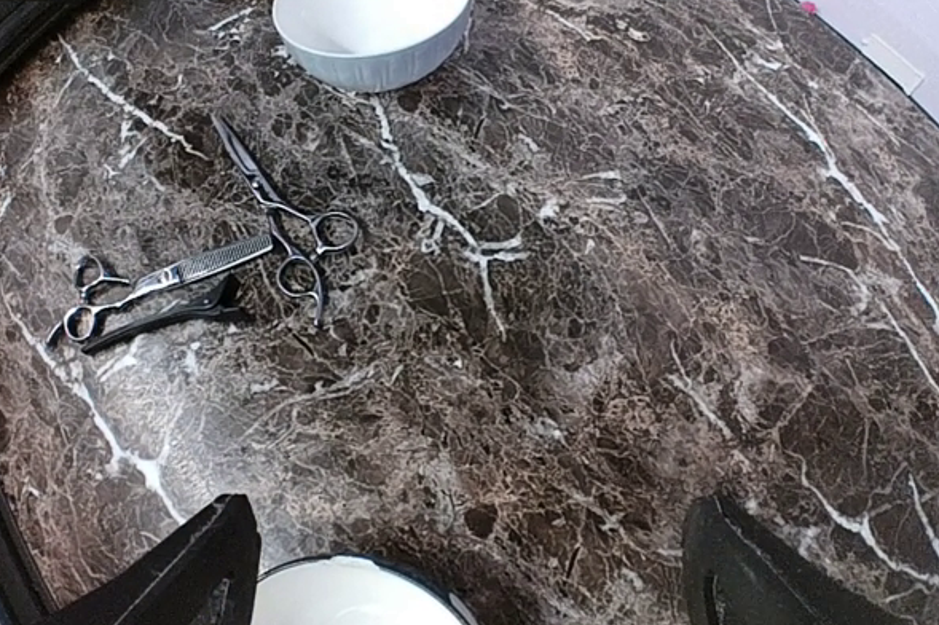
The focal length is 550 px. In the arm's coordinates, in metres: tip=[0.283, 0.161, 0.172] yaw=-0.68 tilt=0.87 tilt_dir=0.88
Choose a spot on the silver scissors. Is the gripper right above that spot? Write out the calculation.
Silver scissors: pixel (335, 228)
Going straight down, the gripper lands at: (469, 506)
Offset right in the picture ~ -0.075 m
Offset up in the picture ~ 0.148 m
Picture right, in the arm's axes = (cos(yaw), sin(yaw)) = (cos(-0.68), sin(-0.68)) = (0.778, -0.629)
Picture up, in the arm's axes = (-sin(yaw), cos(yaw)) = (0.629, 0.778)
Move = offset right * picture right + offset up * picture up = -0.075 * (0.778, -0.629) + 0.148 * (0.629, 0.778) = (0.035, 0.162) m
Goal = tip + move = (0.283, 0.161) + (0.035, 0.162) = (0.318, 0.323) m
Length of the move = sqrt(0.035**2 + 0.162**2) = 0.166 m
Lined up (within 0.02 m)? 0.166 >= 0.02, so no
